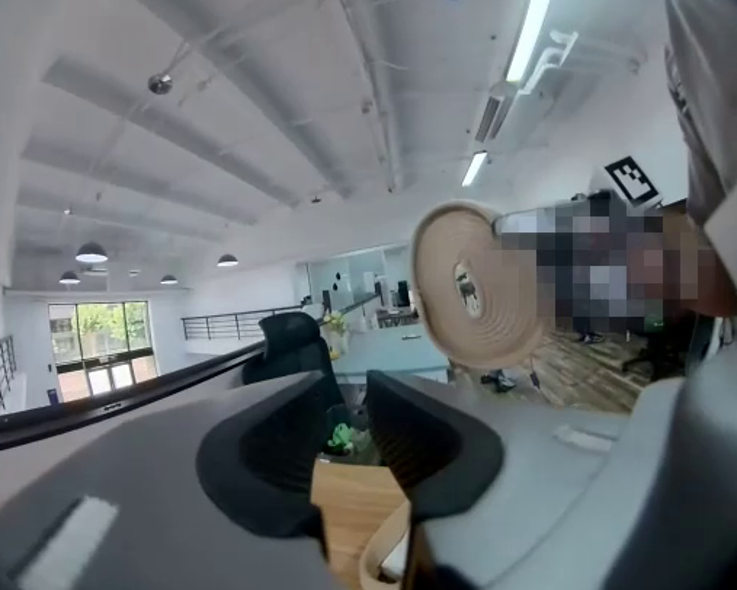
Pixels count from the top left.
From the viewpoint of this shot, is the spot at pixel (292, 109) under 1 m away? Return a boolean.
false
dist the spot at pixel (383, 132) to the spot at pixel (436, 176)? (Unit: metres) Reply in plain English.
Roughly 2.6 m in a straight line.
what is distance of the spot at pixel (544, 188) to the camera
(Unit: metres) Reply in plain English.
It's 3.4 m away.
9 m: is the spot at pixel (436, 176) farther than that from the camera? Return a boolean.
false
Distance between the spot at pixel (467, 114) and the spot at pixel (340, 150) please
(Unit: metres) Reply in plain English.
Close to 2.2 m.
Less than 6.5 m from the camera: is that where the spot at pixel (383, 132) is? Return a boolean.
true
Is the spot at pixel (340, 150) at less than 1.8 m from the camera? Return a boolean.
false
